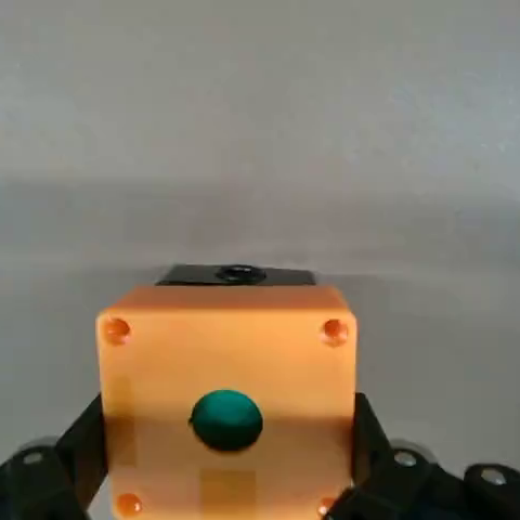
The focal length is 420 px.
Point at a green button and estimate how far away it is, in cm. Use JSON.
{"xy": [224, 419], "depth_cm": 13.0}
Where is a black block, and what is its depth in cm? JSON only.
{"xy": [235, 275], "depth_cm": 18.8}
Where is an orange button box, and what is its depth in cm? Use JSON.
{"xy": [226, 358], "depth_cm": 12.7}
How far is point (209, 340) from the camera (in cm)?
12.6
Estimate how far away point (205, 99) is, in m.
0.185
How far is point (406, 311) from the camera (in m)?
0.204
